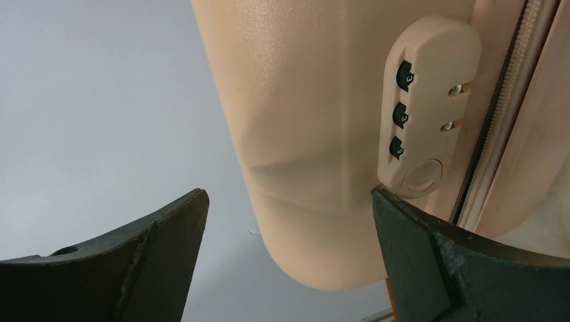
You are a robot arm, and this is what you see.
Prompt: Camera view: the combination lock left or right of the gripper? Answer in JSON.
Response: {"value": "right"}

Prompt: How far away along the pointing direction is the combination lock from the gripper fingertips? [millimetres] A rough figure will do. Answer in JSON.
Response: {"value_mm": 15}

